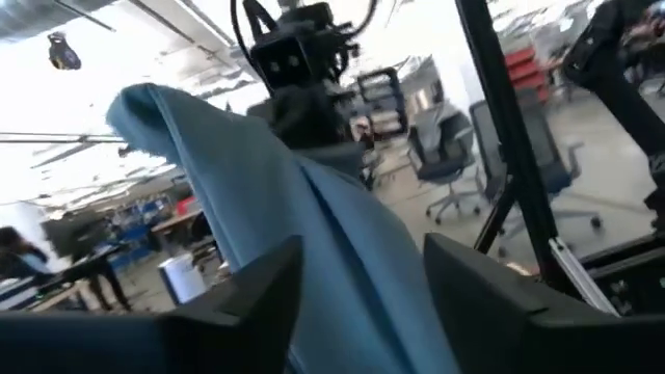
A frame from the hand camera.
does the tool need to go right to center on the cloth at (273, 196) No.
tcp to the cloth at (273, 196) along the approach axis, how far 7.3 cm.
